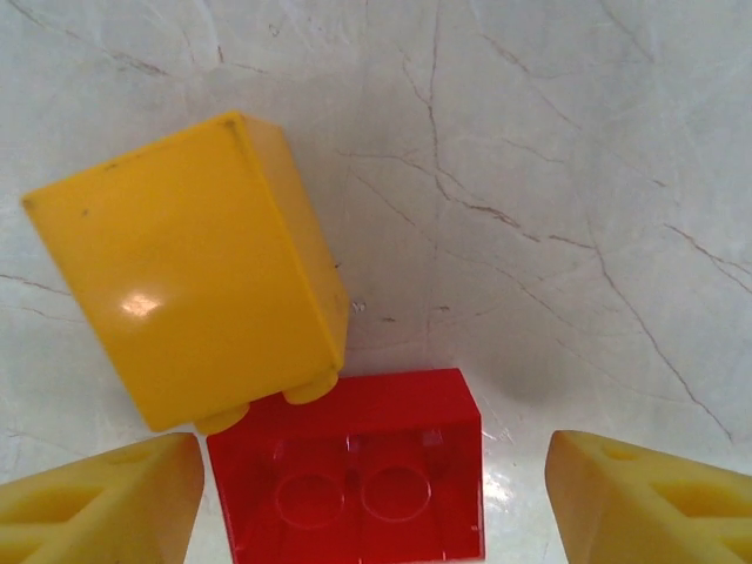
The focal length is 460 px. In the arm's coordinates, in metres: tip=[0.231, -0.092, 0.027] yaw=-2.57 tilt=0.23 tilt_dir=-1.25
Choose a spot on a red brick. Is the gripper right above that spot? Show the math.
Red brick: pixel (354, 464)
Spot straight below the gripper: (373, 458)
Error right in the picture ≈ -0.004 m
Error up in the picture ≈ 0.004 m
Picture right, in the arm's axes = (cos(yaw), sin(yaw)) = (cos(-2.57), sin(-2.57)) = (-0.841, -0.541)
Picture up, in the arm's axes = (-sin(yaw), cos(yaw)) = (0.541, -0.841)
Move = error right * picture right + error up * picture up = -0.004 * (-0.841, -0.541) + 0.004 * (0.541, -0.841) = (0.006, -0.001) m
Goal = tip + move = (0.231, -0.092) + (0.006, -0.001) = (0.237, -0.093) m
Distance to move = sqrt(0.006^2 + (-0.001)^2) = 0.006 m
Lined up (within 0.02 m)? 0.006 < 0.02, so yes
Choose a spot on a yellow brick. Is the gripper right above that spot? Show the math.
Yellow brick: pixel (189, 264)
Spot straight below the gripper: (373, 458)
Error right in the picture ≈ -0.025 m
Error up in the picture ≈ 0.044 m
Picture right, in the arm's axes = (cos(yaw), sin(yaw)) = (cos(-2.57), sin(-2.57)) = (-0.841, -0.541)
Picture up, in the arm's axes = (-sin(yaw), cos(yaw)) = (0.541, -0.841)
Move = error right * picture right + error up * picture up = -0.025 * (-0.841, -0.541) + 0.044 * (0.541, -0.841) = (0.045, -0.023) m
Goal = tip + move = (0.231, -0.092) + (0.045, -0.023) = (0.276, -0.115) m
Distance to move = sqrt(0.045^2 + (-0.023)^2) = 0.051 m
Lined up (within 0.02 m)? 0.051 >= 0.02, so no
